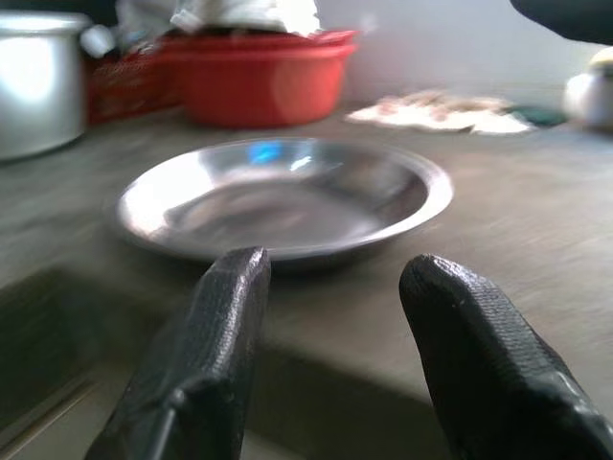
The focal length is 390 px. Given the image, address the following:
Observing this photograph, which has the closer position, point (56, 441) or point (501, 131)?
point (56, 441)

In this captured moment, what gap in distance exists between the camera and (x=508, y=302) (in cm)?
7.1

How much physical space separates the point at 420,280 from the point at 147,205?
19.0 centimetres

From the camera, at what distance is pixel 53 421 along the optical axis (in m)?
0.240

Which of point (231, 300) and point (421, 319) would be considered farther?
point (421, 319)

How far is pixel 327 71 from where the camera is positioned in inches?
19.54

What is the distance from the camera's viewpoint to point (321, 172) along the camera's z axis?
0.973 feet

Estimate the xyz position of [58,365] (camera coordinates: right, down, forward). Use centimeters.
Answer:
(-15.0, 8.2, 23.4)

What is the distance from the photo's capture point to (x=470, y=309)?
7.0cm

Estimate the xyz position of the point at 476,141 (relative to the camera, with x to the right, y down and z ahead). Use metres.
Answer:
(0.189, -0.099, 0.437)

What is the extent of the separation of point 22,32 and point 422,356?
0.436m

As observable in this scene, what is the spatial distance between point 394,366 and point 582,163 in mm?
332

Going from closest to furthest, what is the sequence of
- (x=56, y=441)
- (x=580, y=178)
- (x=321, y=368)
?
(x=321, y=368), (x=56, y=441), (x=580, y=178)

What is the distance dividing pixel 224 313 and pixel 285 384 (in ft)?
0.360

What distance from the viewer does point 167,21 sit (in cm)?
42.3

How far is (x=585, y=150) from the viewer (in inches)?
15.74

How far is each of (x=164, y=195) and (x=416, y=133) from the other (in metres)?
0.330

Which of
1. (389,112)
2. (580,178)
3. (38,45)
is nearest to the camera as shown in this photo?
(580,178)

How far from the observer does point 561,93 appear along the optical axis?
55.3 cm

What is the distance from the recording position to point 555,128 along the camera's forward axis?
1.574 feet

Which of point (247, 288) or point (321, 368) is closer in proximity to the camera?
point (247, 288)

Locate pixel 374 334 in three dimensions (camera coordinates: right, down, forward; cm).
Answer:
(2.7, 4.4, 16.0)

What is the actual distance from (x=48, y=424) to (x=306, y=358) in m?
0.192
